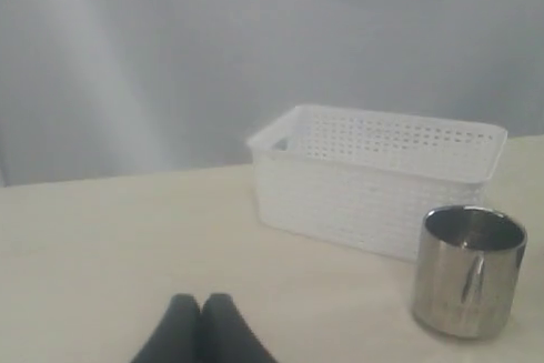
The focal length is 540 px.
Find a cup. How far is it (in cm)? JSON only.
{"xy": [479, 264], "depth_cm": 36.6}
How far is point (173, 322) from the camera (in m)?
0.10
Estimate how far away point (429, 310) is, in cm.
41.2
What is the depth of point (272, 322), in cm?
43.3
